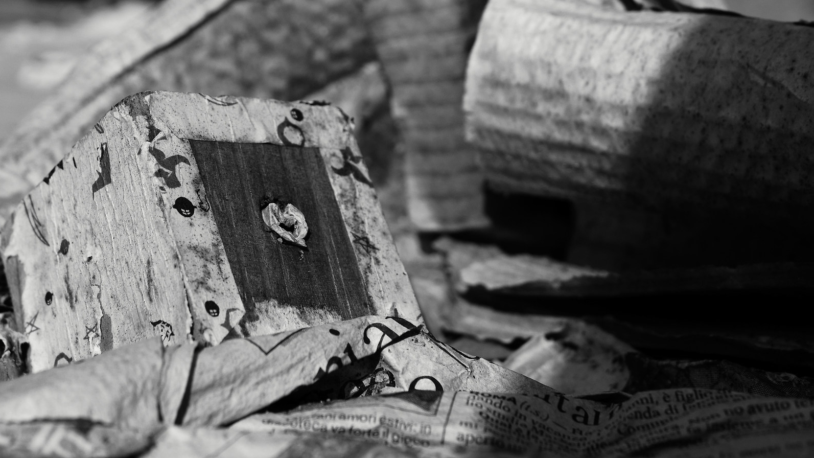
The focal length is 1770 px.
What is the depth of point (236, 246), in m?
0.43
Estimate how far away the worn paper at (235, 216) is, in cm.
46.4
